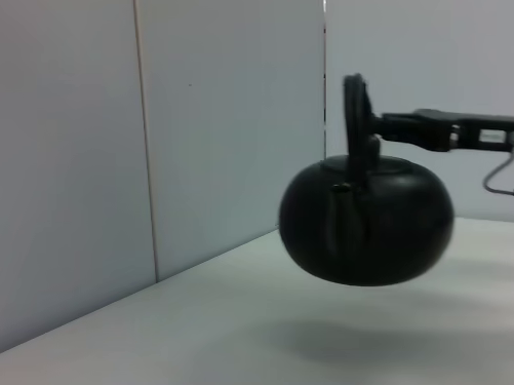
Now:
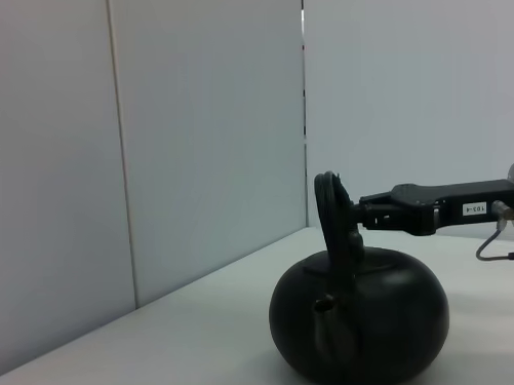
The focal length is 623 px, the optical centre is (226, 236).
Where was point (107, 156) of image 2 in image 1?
[130, 133]
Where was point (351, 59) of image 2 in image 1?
[372, 41]
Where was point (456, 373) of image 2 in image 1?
[464, 346]
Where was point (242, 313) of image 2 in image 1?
[258, 288]
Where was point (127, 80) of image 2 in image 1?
[151, 60]
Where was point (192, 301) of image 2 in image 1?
[210, 276]
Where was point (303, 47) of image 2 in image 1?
[324, 31]
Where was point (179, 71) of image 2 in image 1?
[201, 51]
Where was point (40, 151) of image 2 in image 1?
[67, 127]
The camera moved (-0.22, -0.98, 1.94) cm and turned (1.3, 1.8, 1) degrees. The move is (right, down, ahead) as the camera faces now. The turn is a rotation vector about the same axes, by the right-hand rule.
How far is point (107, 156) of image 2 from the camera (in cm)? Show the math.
In image 1: (130, 133)
Lens distortion: small
With the camera's turn undone = (130, 133) rotated by (-1.3, -1.8, -1) degrees = (109, 149)
Parallax in y = 149 - 156 = -7 px, too small to triangulate
Depth by eye ≈ 61.3 cm
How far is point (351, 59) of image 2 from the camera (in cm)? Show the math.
In image 1: (372, 41)
Lens distortion: small
With the camera's turn undone = (372, 41) rotated by (-1.3, -1.8, -1) degrees = (347, 55)
Parallax in x = 347 - 351 = -4 px, too small to triangulate
Depth by eye ≈ 90.0 cm
